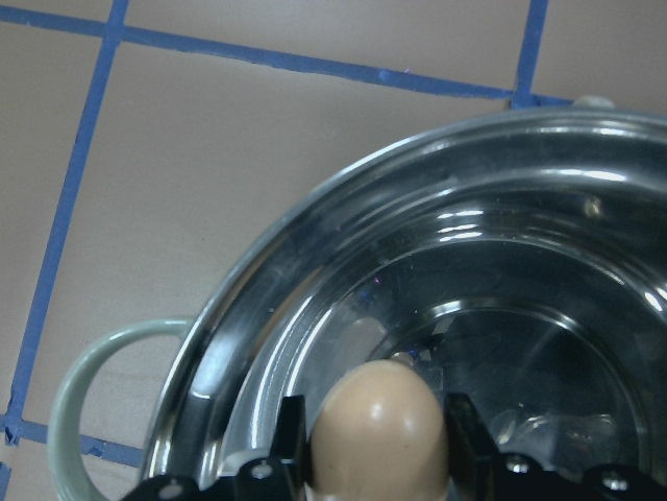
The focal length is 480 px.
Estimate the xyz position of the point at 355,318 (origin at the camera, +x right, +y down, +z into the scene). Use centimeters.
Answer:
(0.7, 2.6, 18.0)

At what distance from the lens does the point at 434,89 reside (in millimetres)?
269

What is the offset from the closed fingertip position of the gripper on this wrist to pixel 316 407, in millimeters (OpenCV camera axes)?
(-20, 2, 24)

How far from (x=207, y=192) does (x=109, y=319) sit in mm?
90

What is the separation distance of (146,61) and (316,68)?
101mm

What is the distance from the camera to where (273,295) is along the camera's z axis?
14.4 centimetres

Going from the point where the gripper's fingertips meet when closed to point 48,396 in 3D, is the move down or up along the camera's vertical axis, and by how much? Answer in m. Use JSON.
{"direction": "down", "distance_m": 0.024}

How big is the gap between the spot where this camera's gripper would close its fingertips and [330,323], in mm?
37

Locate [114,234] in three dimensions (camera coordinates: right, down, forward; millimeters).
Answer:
(-128, -9, 275)

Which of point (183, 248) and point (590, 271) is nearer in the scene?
point (590, 271)

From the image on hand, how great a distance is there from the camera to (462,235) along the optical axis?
0.198 metres

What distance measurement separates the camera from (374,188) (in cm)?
14.2

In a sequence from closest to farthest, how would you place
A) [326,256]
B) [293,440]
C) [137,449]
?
[293,440], [326,256], [137,449]

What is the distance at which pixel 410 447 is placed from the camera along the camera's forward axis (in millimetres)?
134

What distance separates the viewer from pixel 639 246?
0.604ft

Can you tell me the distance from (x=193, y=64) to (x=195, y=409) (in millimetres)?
213

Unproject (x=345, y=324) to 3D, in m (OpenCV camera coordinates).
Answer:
(0.003, 0.027, 0.176)

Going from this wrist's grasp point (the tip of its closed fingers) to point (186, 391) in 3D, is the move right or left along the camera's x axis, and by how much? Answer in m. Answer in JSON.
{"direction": "left", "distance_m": 0.054}

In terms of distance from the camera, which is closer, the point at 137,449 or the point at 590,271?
the point at 590,271

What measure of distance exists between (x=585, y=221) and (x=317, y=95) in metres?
0.159

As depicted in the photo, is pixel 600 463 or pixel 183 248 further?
pixel 183 248

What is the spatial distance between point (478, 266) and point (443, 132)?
9.2cm

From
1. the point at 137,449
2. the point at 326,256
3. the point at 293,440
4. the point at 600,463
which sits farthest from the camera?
the point at 137,449

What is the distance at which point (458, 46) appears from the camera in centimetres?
27.0

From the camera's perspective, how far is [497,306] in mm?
227

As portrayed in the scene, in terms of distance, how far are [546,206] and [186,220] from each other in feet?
0.625

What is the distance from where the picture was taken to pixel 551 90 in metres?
0.264
